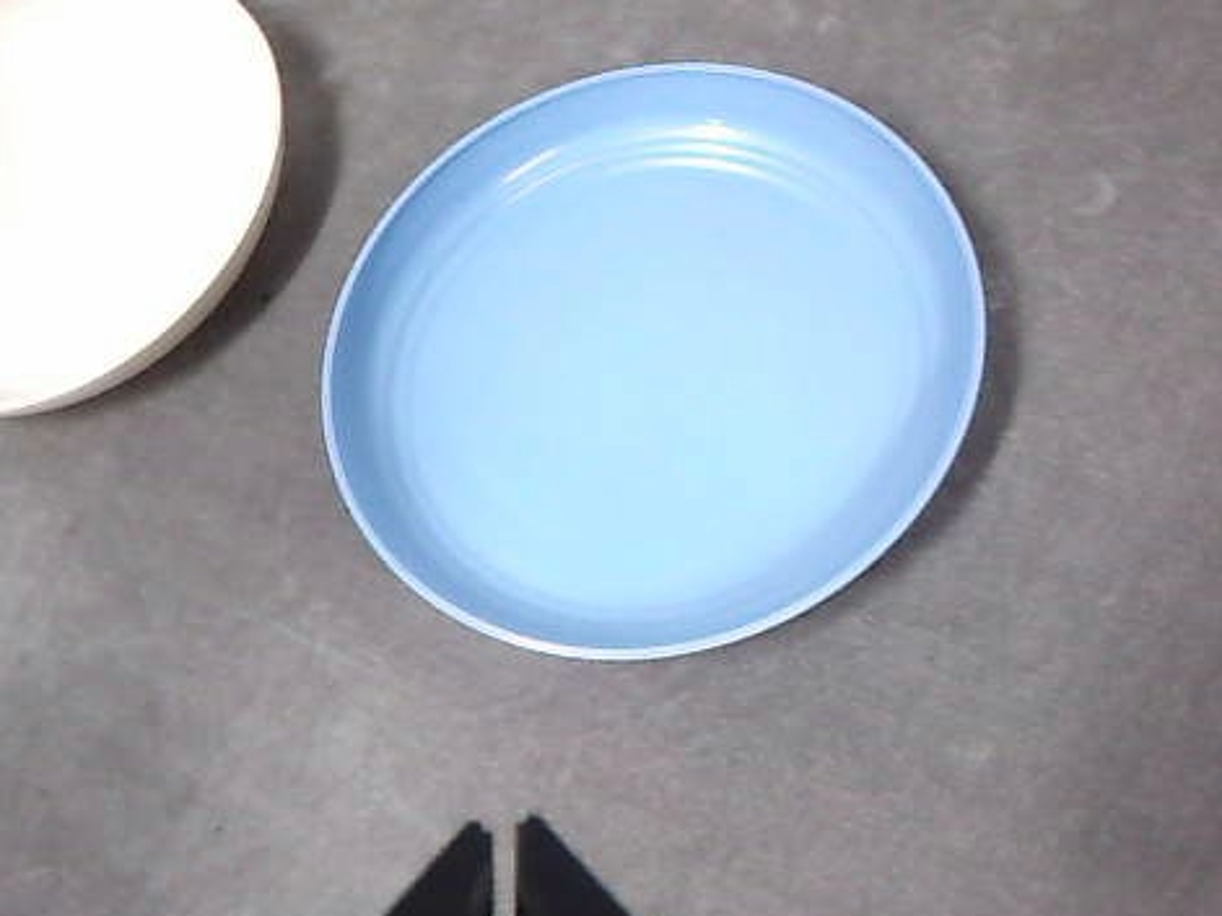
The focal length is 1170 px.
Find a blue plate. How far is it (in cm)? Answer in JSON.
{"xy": [652, 367], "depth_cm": 37.3}
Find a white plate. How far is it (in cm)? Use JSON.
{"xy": [47, 198], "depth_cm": 46.5}
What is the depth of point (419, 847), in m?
0.346
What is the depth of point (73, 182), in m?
0.464
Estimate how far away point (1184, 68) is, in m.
0.365
